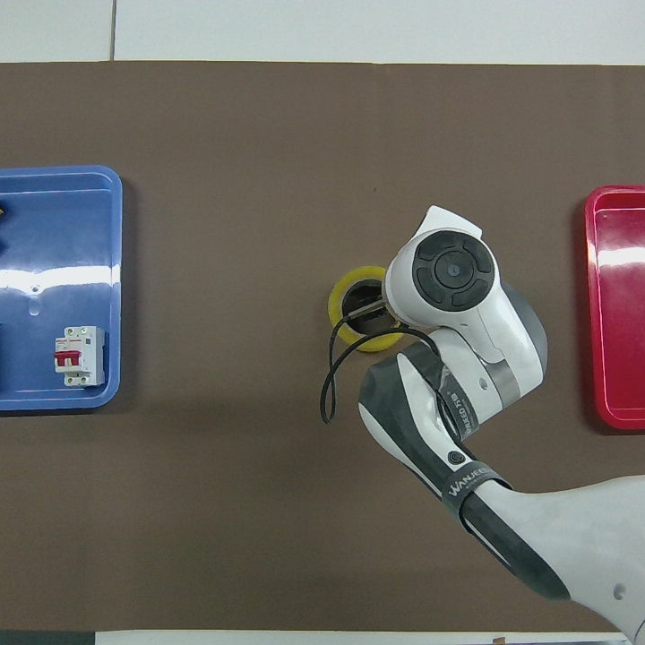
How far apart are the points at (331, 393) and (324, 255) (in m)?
0.195
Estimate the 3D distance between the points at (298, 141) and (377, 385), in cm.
48.0
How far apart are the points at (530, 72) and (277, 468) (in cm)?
67.6
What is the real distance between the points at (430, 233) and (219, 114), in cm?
50.3
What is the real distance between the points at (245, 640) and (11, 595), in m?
0.314
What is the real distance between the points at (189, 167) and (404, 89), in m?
0.331
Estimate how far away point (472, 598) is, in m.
0.815
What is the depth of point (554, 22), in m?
0.917
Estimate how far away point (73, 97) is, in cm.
88.9
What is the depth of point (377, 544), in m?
0.822
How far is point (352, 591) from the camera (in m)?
0.817
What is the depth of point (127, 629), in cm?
81.2
